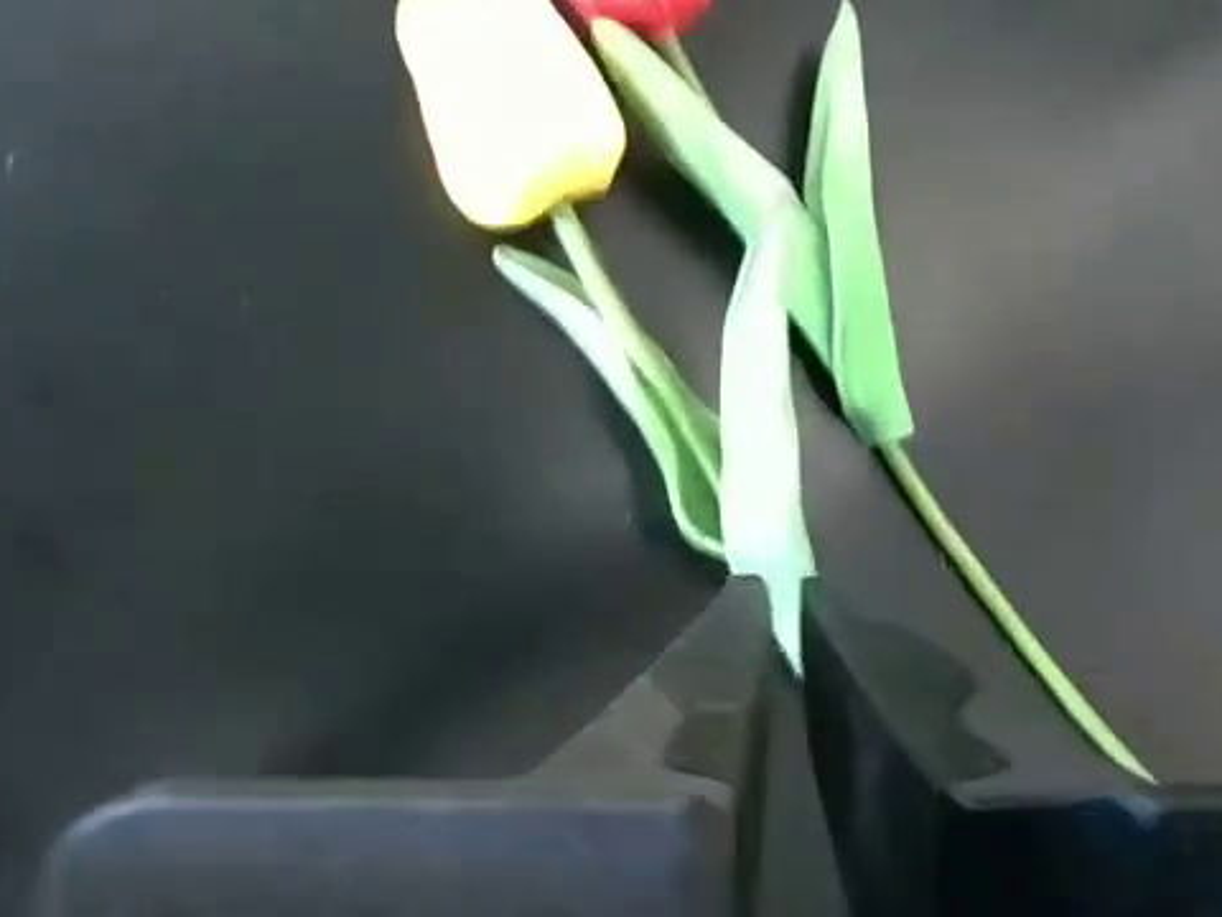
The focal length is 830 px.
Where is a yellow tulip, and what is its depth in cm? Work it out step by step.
Location: (520, 115)
Opposite edges: (425, 124), (599, 72)
Size in the image = sqrt((599 - 425)^2 + (124 - 72)^2) = 182 px
Real size ≈ 3.4 cm
Depth = focal length * real size / size in the image = 830 * 3.4 / 182 = 15.5 cm
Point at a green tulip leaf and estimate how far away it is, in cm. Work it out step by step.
Location: (838, 187)
Opposite edges: (824, 55), (876, 444)
Size in the image = sqrt((876 - 824)^2 + (444 - 55)^2) = 392 px
Real size ≈ 9.0 cm
Depth = focal length * real size / size in the image = 830 * 9.0 / 392 = 19.1 cm
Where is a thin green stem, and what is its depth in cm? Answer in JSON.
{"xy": [978, 582], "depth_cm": 20.7}
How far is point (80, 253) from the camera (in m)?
0.153
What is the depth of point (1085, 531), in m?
0.218
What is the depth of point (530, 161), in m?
0.148
